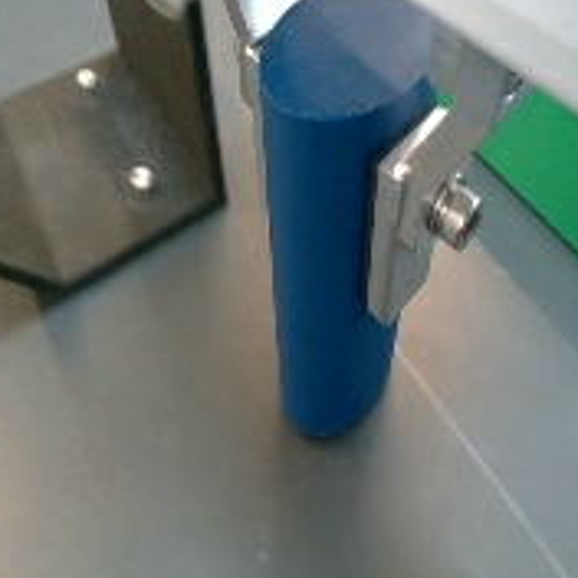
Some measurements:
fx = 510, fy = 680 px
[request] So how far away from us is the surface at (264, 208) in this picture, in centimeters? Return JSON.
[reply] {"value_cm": 24.5}
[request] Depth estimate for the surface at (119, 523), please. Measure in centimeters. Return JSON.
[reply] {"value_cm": 17.1}
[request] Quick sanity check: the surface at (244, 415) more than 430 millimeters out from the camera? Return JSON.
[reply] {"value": false}
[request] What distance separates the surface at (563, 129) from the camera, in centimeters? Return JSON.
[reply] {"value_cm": 21.0}
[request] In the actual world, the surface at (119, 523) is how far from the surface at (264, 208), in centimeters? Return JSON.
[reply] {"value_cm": 12.3}
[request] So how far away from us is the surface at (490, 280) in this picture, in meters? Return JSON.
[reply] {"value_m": 0.217}
